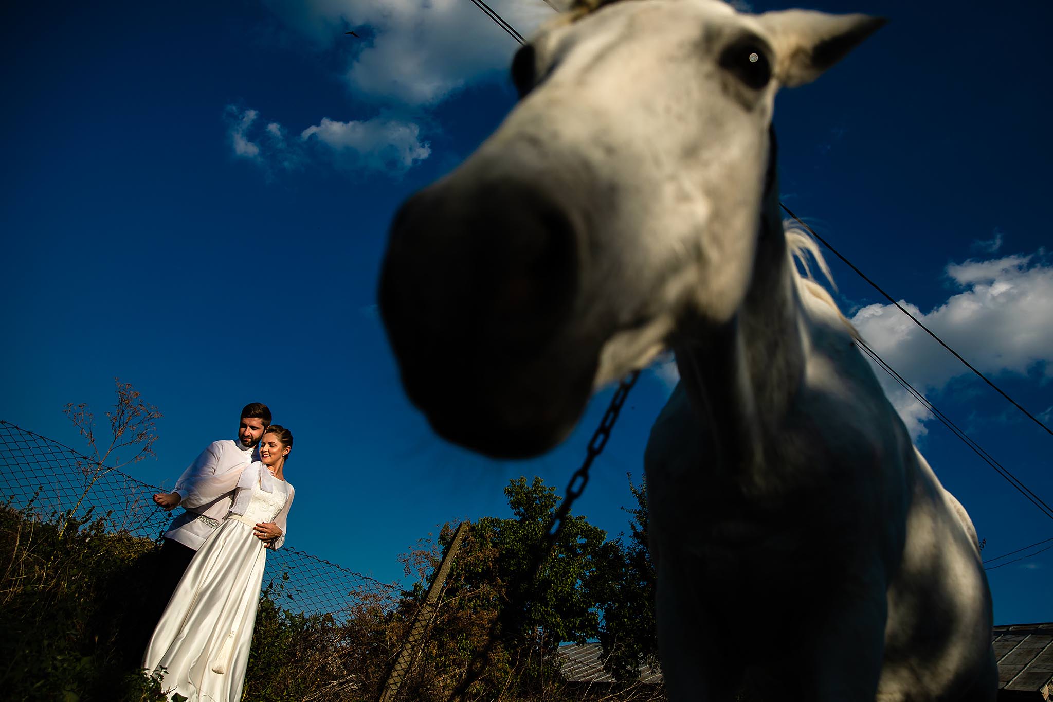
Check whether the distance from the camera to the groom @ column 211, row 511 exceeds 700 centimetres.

no

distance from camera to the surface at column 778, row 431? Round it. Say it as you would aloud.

one hundred forty-three centimetres

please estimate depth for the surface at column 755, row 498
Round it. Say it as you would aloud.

one hundred forty-two centimetres

